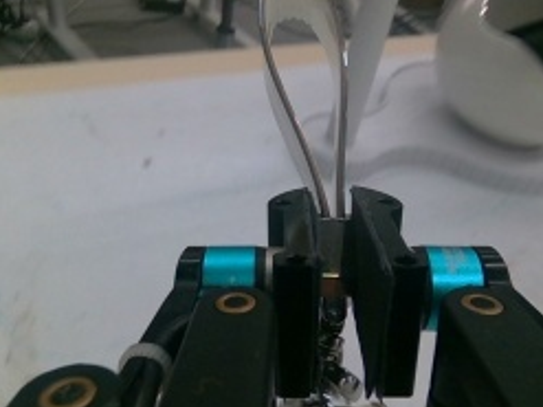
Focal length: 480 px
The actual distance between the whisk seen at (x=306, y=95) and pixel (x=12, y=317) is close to two hundred sixty-four millimetres.
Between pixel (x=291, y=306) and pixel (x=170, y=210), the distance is one hundred ninety millimetres.
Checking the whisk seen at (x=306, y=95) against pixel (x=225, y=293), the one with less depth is pixel (x=225, y=293).
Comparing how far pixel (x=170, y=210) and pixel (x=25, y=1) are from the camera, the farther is pixel (x=25, y=1).
